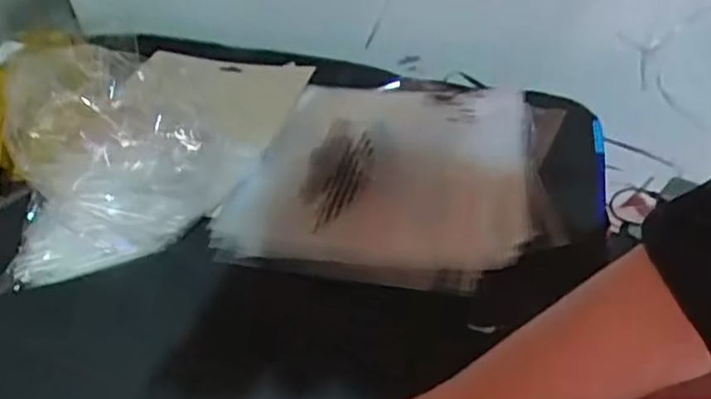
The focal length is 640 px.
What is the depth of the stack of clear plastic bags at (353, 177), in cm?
55.1
